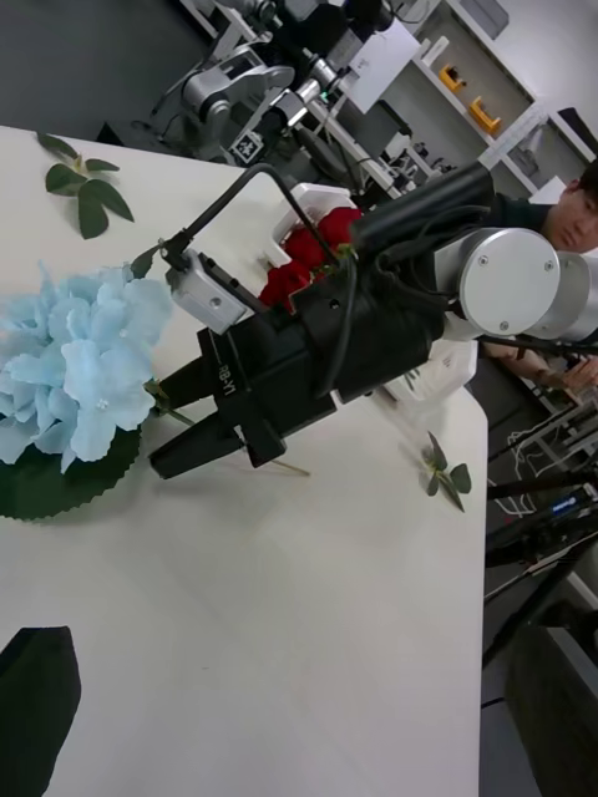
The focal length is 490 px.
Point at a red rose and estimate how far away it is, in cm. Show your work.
Position in the image: (302, 244)
Endpoints: (290, 235), (320, 265)
Apparent size = √((320 − 290)² + (265 − 235)²) = 42 px
Real size ≈ 6.4 cm
Depth = focal length × real size / apparent size = 490 × 6.4 / 42 = 74.7 cm
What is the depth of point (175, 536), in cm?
33.0
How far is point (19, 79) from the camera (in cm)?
218.6
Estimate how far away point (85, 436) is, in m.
0.253
